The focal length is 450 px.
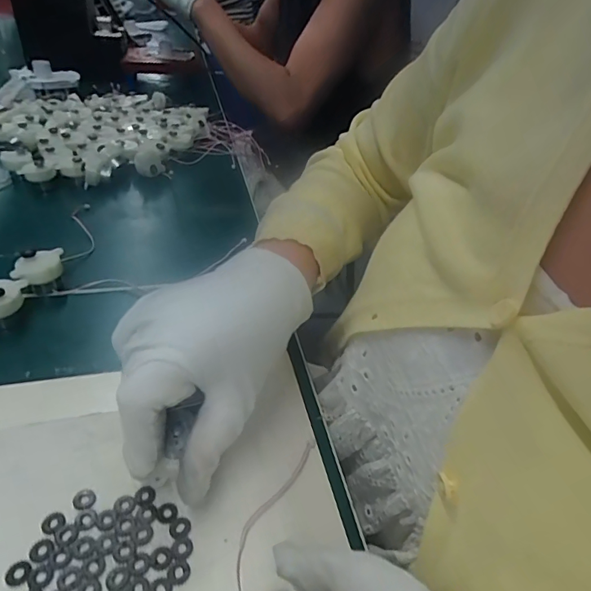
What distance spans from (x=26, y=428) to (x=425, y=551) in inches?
9.17

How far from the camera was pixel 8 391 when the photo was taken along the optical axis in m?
0.29

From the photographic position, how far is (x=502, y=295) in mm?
190

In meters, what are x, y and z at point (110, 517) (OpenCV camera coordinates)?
(-0.095, 0.114, 0.229)

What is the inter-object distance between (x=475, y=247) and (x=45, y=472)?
25.4 centimetres

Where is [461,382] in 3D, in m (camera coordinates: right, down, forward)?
(0.076, 0.040, 0.203)

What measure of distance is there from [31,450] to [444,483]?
0.741ft

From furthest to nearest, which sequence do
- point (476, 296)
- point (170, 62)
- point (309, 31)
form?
point (170, 62), point (309, 31), point (476, 296)

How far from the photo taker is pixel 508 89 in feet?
0.70

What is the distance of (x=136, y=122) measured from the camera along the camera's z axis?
0.61 metres

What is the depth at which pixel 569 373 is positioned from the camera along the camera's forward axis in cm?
16.3

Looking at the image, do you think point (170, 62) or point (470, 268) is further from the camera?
point (170, 62)

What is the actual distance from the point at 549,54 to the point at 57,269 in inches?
13.99

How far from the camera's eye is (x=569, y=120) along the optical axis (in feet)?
0.60

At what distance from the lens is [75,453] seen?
25.5cm

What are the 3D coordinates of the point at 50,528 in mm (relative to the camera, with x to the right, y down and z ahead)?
(-122, 116, 221)

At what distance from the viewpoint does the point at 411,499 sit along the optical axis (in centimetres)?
24.0

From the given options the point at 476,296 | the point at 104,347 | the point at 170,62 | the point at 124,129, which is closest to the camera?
the point at 476,296

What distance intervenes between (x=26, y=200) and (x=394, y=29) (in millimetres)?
737

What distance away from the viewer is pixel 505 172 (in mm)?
200

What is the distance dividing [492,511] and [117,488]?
7.34 inches

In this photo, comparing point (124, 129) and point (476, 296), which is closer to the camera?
point (476, 296)

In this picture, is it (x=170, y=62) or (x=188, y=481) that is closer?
(x=188, y=481)
